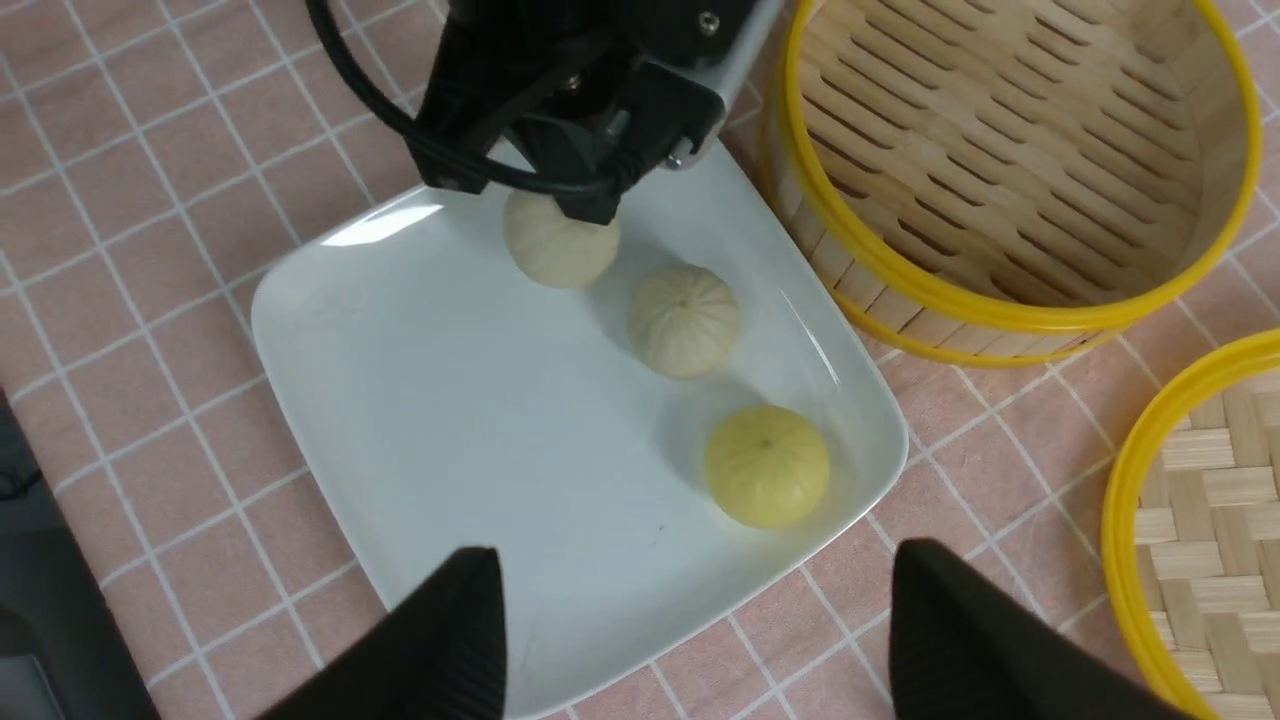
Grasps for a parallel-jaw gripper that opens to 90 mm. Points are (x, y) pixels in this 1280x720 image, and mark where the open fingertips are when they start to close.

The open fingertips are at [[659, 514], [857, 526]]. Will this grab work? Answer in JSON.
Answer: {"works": false, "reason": "slips"}

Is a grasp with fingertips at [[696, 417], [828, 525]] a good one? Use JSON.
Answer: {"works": true}

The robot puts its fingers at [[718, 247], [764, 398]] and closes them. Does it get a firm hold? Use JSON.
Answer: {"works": false, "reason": "slips"}

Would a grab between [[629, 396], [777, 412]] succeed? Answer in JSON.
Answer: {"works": false, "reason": "misses"}

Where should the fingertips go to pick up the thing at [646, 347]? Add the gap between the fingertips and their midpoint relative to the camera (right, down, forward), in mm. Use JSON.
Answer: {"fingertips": [[604, 317], [757, 346]], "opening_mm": 73, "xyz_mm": [10, -21, 426]}

